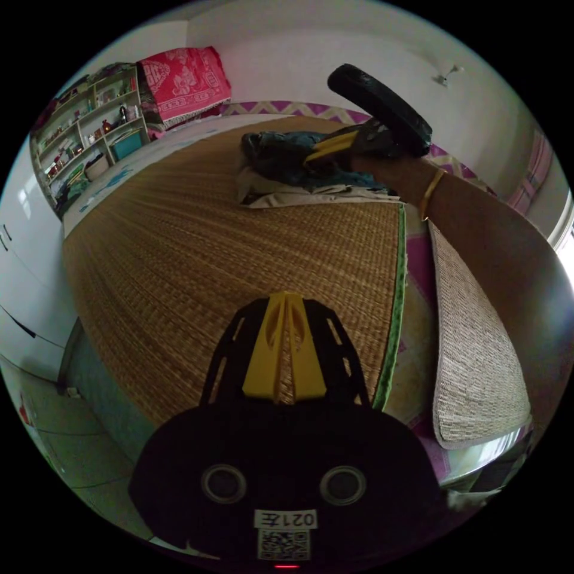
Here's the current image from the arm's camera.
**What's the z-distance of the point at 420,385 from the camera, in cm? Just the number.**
20.2

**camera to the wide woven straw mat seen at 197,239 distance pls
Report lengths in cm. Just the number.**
27.5

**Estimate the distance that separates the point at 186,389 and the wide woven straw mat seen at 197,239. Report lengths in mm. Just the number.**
246

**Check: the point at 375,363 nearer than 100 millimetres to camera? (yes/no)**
no

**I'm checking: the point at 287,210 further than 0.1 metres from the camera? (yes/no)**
yes

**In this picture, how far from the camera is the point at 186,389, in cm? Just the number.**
15.8

